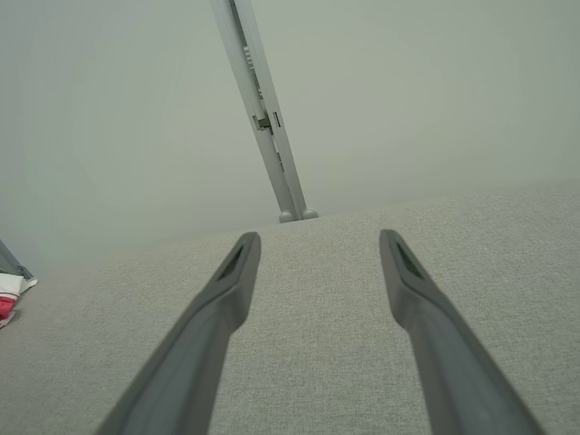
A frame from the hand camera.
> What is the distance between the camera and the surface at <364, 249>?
~14.2 inches
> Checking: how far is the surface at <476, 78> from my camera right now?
~23.0 inches
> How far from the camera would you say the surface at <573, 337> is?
~7.9 inches
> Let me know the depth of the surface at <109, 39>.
~26.5 inches
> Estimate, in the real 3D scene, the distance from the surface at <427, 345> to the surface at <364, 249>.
~11.7 inches
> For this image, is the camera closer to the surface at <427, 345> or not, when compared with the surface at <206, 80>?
yep
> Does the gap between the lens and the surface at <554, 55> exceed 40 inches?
nope
